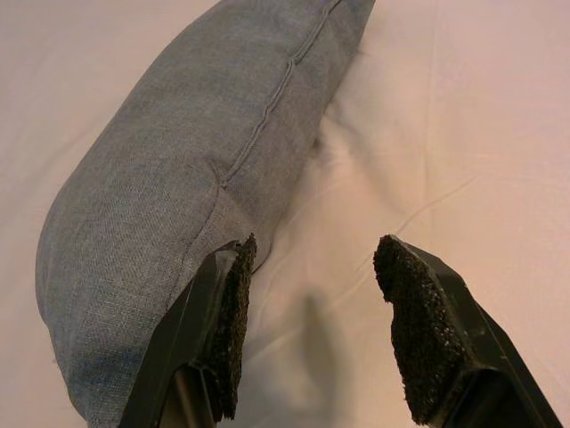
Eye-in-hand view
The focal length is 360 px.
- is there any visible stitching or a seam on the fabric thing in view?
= yes, a seam runs along it.
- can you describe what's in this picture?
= a plump grey fabric object that looks like a pillow or cushion lies on a pale sheet, with two dark, rough-padded gripper fingers reaching in from the bottom.
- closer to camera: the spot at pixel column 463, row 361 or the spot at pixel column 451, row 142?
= spot at pixel column 463, row 361
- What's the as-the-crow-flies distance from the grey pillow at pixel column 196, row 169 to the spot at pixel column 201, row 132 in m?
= 0.027
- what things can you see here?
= i can see a grey pillow-like object, a pale cream sheet and two dark gripper fingers.
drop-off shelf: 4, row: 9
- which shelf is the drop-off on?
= shelf 4
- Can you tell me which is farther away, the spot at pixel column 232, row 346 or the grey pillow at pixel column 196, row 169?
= grey pillow at pixel column 196, row 169
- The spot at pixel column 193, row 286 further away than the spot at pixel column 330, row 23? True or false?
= false
